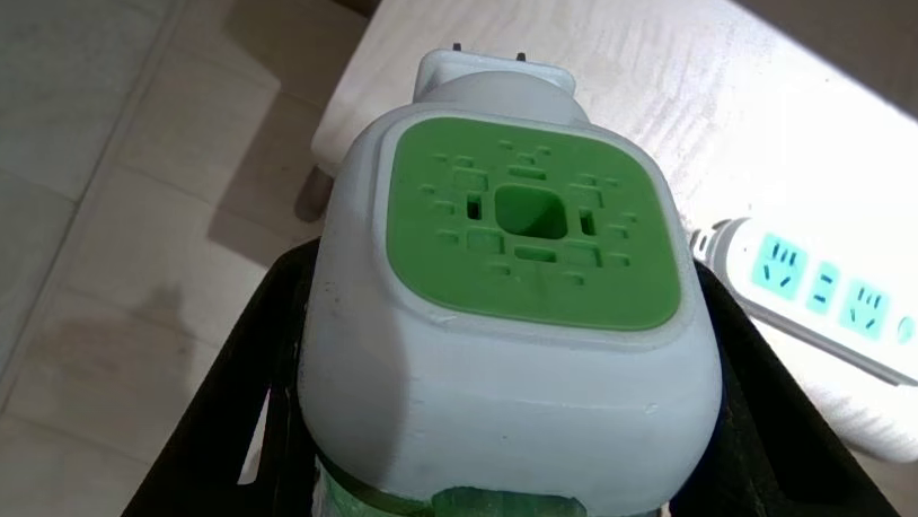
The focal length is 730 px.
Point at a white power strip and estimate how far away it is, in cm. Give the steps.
Position in the image: (818, 297)
Endpoints: (823, 349), (862, 268)
Apparent span = sqrt((862 - 823)**2 + (349 - 268)**2) = 90 px
True span ~ 5.3 cm
Depth = focal length * true span / apparent span = 730 * 5.3 / 90 = 43.0 cm
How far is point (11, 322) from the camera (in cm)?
105.8
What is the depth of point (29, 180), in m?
1.060
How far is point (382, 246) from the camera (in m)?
0.091
